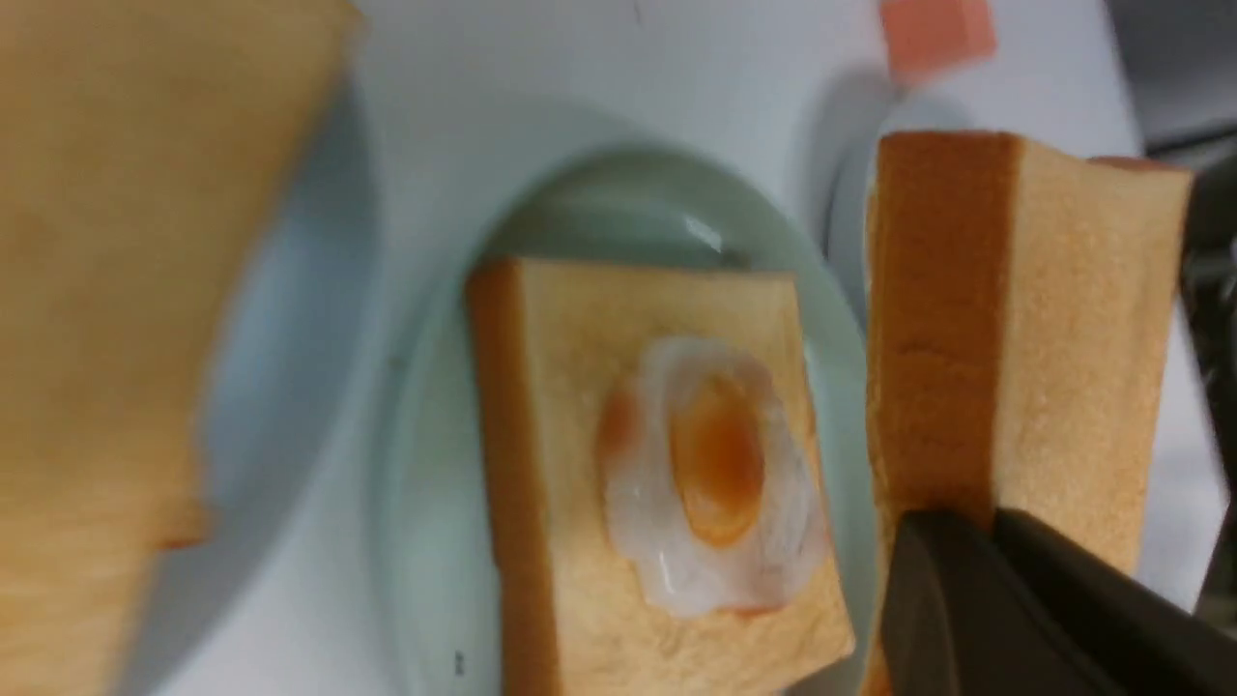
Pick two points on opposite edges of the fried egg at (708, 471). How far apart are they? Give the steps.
Actual size: about 6.7 cm
Edges: (688, 337), (729, 609)
Size in pixels = sqrt((729 - 688)^2 + (609 - 337)^2) = 275 px
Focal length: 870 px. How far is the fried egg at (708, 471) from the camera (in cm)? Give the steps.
Depth = focal length * actual size / size in pixels = 870 * 6.7 / 275 = 21.2 cm
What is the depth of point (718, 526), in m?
0.211
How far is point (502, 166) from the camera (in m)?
0.203
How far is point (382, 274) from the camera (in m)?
0.177
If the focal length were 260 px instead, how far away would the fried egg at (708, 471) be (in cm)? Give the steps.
Depth = focal length * actual size / size in pixels = 260 * 6.7 / 275 = 6.3 cm
